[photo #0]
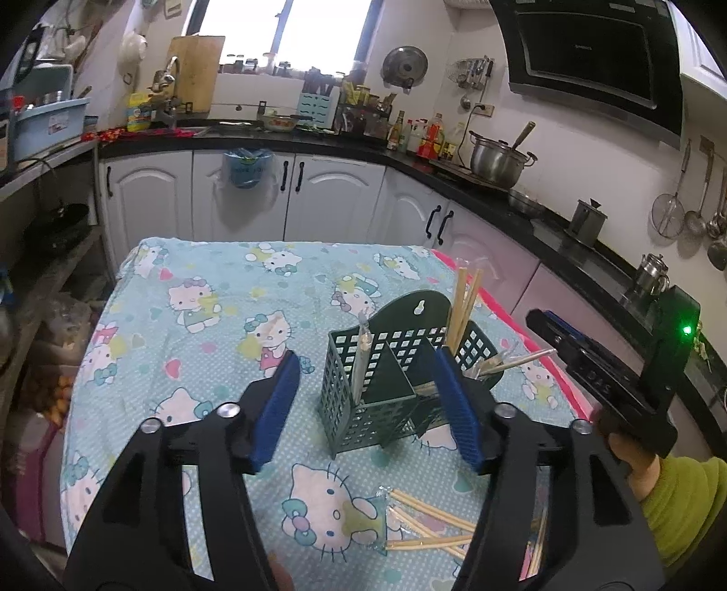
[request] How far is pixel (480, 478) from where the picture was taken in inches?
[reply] 10.1 in from the camera.
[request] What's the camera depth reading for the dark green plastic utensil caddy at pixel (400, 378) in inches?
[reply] It's about 9.8 in away.
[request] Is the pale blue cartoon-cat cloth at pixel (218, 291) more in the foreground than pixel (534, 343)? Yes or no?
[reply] yes
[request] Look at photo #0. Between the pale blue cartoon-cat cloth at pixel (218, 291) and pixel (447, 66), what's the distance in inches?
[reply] Straight line: 77.1 in.
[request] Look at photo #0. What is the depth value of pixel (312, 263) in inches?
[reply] Roughly 22.2 in from the viewpoint.
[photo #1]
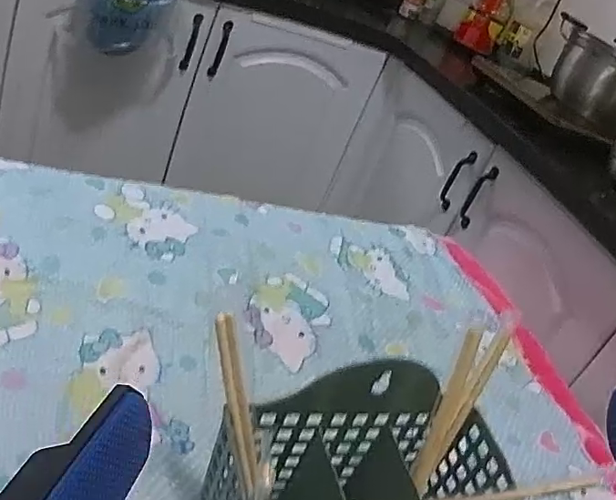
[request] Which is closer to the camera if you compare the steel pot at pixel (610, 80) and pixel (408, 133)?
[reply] Should be the steel pot at pixel (610, 80).
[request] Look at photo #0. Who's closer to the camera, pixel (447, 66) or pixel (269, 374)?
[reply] Pixel (269, 374) is nearer the lens.
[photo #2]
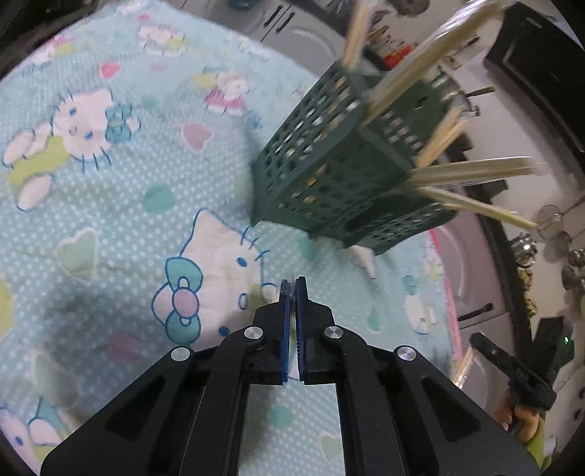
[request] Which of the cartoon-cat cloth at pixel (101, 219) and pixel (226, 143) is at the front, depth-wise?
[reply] The cartoon-cat cloth at pixel (101, 219), it seems.
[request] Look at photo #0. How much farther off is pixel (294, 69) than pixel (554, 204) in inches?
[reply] Around 8.2 in, I think.
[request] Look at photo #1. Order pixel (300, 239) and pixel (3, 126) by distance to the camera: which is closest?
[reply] It looks like pixel (300, 239) is nearer.
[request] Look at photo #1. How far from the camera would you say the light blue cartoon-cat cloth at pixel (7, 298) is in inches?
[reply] 17.0 in.
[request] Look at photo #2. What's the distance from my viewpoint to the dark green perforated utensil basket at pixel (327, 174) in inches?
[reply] Estimated at 5.4 in.
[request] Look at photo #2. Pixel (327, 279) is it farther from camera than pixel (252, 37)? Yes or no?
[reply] no
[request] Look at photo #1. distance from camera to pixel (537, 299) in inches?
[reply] Somewhere near 32.0 in.
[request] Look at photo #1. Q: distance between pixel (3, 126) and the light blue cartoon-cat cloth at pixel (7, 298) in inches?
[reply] Looks like 32.1 in.
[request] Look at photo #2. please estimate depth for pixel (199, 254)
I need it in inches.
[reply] Close to 5.3 in.
